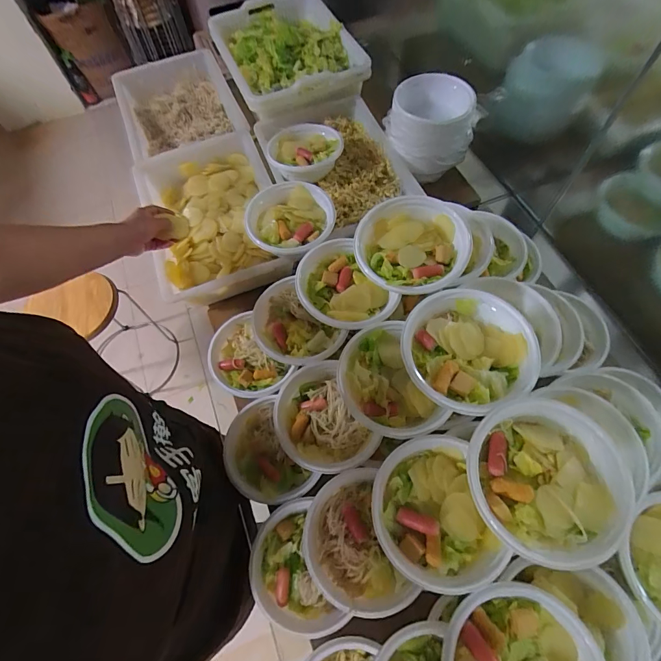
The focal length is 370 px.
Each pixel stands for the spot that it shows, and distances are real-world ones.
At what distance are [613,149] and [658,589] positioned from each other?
107.8cm

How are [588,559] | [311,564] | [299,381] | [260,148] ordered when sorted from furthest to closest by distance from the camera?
[260,148]
[299,381]
[311,564]
[588,559]

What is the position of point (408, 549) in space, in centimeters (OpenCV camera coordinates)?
(9.5, 26.7, 45.1)

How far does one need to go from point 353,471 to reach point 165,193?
0.852 metres

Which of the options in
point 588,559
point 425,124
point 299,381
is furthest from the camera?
point 425,124

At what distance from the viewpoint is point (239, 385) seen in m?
0.680

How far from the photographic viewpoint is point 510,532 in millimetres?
391

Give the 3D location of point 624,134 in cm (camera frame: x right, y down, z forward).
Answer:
(80.0, -53.5, 100.7)

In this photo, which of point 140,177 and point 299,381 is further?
point 140,177

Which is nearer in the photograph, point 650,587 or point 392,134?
point 650,587

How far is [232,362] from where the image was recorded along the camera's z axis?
703 mm

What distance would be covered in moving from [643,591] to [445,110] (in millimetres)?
1107

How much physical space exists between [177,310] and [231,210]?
993 mm

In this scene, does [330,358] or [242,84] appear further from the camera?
[242,84]

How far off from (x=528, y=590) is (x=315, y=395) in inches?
14.36

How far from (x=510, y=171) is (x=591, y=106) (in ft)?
0.786

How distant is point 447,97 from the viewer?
39.81 inches

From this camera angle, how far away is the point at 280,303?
68.6 centimetres

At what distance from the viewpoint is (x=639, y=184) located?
859mm

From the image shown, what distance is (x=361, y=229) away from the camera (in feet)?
2.046

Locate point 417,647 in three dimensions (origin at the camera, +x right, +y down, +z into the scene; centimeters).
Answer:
(11.1, 40.6, 47.4)

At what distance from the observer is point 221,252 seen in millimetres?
856

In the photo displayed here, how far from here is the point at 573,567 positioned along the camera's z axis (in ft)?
1.225
